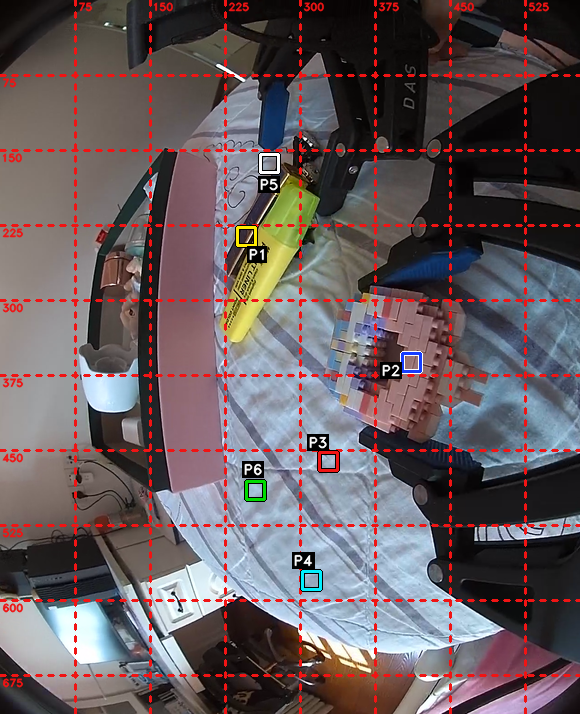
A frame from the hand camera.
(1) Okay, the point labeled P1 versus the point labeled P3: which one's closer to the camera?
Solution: The point labeled P3.
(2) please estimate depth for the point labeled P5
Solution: 171 mm.
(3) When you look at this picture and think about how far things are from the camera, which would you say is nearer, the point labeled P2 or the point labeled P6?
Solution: The point labeled P2.
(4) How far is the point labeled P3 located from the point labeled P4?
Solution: 83 mm.
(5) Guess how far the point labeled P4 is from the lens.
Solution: 130 mm.
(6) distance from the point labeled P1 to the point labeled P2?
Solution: 118 mm.
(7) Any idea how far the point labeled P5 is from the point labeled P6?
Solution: 226 mm.
